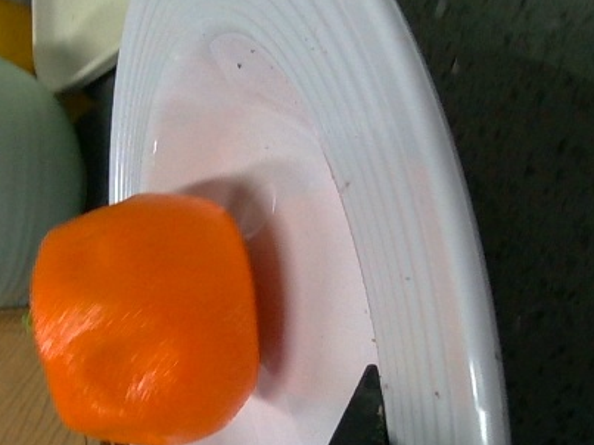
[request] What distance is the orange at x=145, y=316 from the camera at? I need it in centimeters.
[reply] 14.7
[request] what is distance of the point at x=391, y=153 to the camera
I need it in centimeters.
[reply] 7.0
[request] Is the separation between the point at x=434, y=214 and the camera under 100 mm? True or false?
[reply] true
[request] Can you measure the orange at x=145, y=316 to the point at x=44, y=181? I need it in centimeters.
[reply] 15.6
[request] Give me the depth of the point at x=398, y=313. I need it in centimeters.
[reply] 7.3
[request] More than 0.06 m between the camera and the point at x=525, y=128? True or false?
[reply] true
